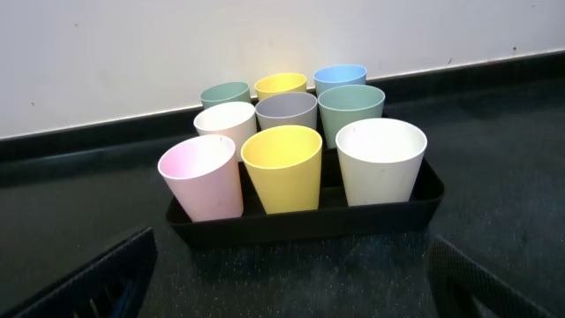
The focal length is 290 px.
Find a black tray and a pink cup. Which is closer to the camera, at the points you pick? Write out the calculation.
Black tray: pixel (336, 220), depth ≈ 27.2 cm
Pink cup: pixel (197, 166), depth ≈ 31.8 cm
Compare the depths: 27.2 < 31.8
Answer: black tray
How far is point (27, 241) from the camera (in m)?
0.355
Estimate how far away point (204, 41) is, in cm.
45.4
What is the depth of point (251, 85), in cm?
48.5
